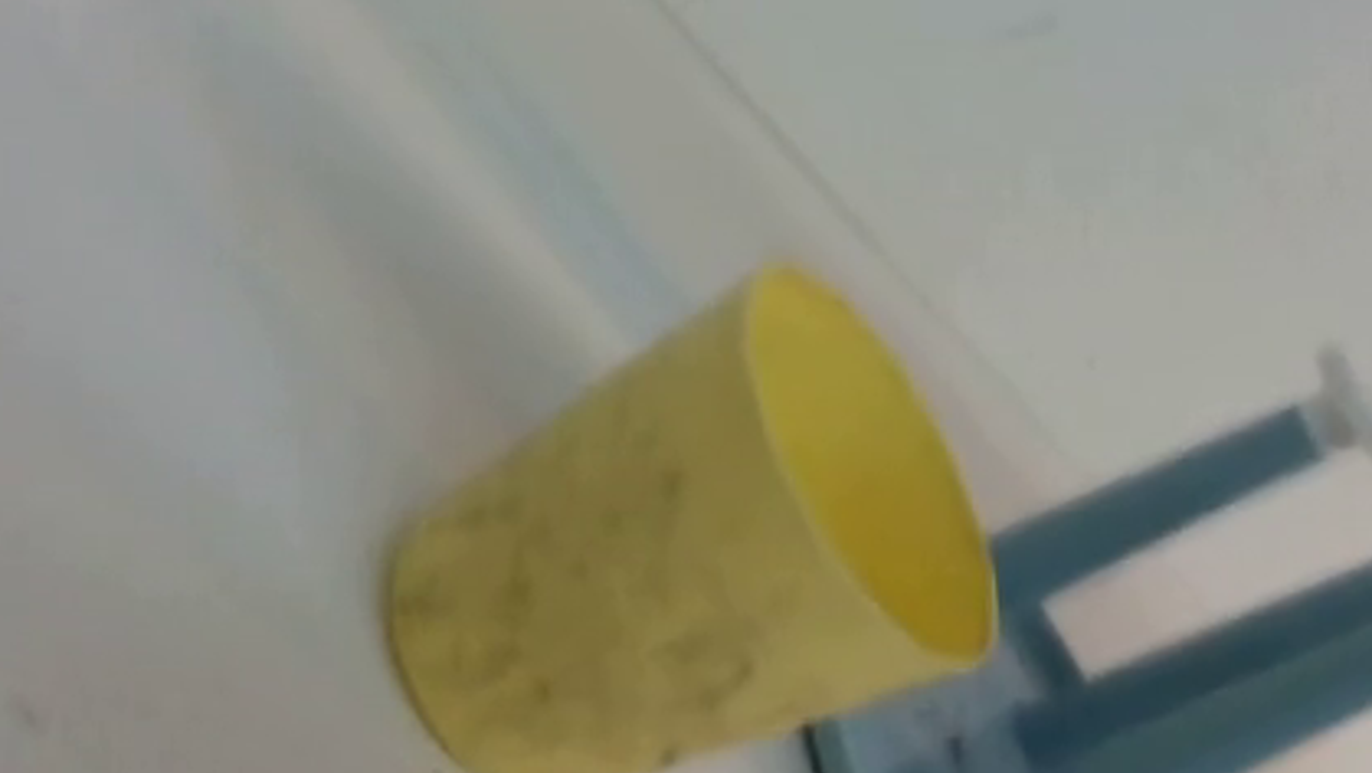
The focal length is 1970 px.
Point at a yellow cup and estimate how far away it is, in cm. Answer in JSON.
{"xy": [731, 551], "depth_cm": 29.2}
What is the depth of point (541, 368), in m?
0.42
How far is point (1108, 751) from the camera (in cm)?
46.3
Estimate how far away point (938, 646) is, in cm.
32.8
